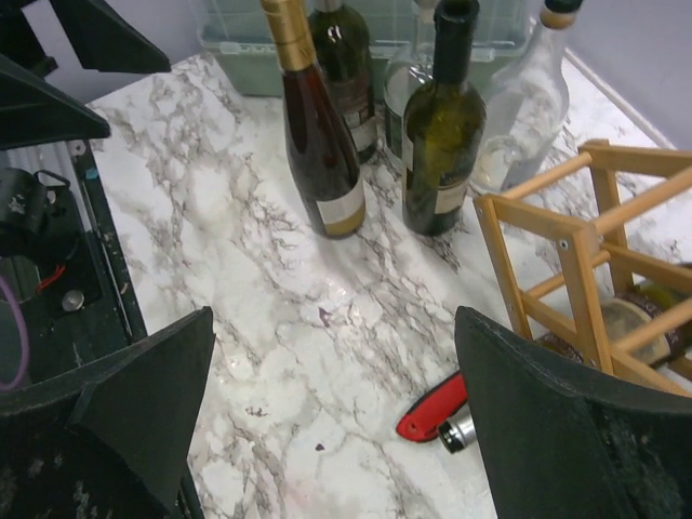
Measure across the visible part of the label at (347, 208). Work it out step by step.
Physical size ≈ 5.4 cm
Edges: (323, 223), (363, 199)
Size in the image = sqrt((363 - 323)^2 + (223 - 199)^2) = 47 px
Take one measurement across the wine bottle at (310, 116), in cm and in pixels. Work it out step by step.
Physical size ≈ 4.8 cm
Edges: (285, 122), (338, 111)
Size in the image = sqrt((338 - 285)^2 + (122 - 111)^2) = 54 px
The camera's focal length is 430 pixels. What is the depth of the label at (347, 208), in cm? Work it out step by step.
Depth = focal length * physical size / size in the image = 430 * 5.4 / 47 = 49.4 cm
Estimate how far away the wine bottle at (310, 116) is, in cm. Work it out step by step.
Depth = focal length * physical size / size in the image = 430 * 4.8 / 54 = 38.2 cm
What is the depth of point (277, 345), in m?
0.508
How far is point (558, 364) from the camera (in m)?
0.091
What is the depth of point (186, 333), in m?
0.124
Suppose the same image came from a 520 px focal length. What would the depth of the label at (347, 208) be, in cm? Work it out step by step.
Depth = focal length * physical size / size in the image = 520 * 5.4 / 47 = 59.7 cm
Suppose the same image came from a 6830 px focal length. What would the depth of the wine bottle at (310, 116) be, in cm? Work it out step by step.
Depth = focal length * physical size / size in the image = 6830 * 4.8 / 54 = 607.1 cm
